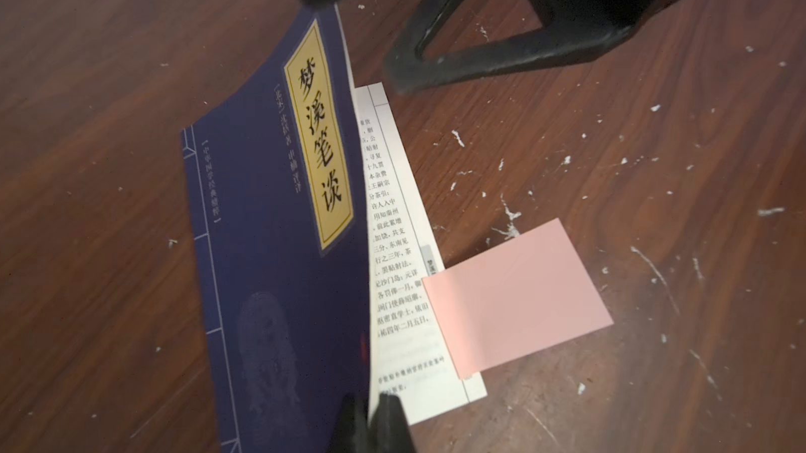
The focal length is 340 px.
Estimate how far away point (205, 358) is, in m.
0.172
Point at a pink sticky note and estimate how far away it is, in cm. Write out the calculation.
Location: (516, 300)
Endpoints: (440, 326), (586, 270)
Span in pixels = sqrt((586 - 440)^2 + (326 - 270)^2) = 156 px
Physical span: about 8.9 cm
Distance = focal length * physical span / span in pixels = 340 * 8.9 / 156 = 19.4 cm
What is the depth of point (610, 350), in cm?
18.0
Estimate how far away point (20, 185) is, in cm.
19.7
